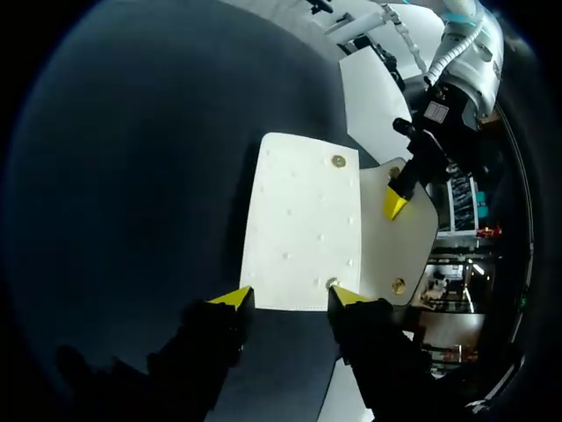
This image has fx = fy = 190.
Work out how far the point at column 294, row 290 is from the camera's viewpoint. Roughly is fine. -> about 7 inches
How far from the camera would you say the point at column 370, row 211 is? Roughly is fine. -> about 10 inches
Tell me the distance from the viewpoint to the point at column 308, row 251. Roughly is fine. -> about 7 inches
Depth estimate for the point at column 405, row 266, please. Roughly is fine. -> about 7 inches
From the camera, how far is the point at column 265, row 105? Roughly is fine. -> about 10 inches
